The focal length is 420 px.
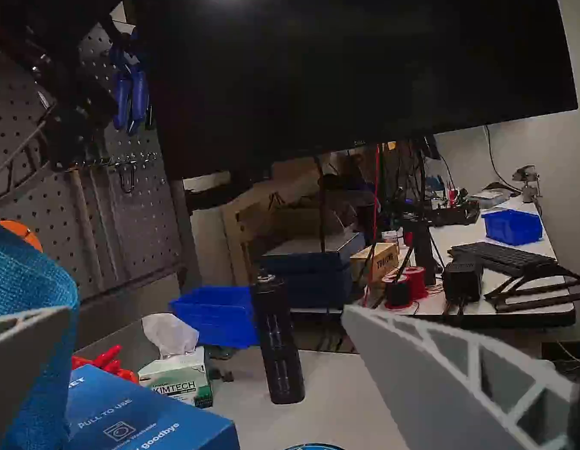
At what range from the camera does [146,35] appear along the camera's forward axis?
0.616m

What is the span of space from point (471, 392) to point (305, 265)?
0.974 meters

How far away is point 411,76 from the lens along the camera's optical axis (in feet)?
1.934

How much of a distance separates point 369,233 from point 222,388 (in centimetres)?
71.3

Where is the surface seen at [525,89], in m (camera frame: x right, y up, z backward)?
(0.323, 0.178, -0.573)

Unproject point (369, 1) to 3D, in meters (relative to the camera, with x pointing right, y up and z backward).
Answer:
(0.118, 0.306, -0.571)

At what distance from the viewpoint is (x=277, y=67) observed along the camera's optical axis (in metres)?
0.606

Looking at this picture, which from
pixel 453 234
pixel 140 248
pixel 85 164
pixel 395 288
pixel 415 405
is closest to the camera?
pixel 415 405

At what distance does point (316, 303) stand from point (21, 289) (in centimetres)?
90.2

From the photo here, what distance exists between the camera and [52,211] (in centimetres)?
59.7

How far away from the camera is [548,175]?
6.570 ft

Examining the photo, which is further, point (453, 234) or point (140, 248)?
point (453, 234)

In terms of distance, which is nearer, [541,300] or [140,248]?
[140,248]

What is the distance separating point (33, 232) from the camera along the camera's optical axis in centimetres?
56.4

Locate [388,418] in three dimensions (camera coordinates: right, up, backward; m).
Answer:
(0.143, -0.273, -0.610)

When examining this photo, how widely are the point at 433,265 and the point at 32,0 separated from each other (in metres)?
1.090

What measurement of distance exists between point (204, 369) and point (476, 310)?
0.568 m

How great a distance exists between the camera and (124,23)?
82.5 cm

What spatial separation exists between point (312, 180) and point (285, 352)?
1.176 metres

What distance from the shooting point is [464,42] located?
569mm

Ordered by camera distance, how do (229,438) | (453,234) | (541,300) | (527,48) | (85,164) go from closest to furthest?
(229,438) → (527,48) → (85,164) → (541,300) → (453,234)

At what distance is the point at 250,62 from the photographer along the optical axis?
60.9 centimetres

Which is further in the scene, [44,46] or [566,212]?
[566,212]
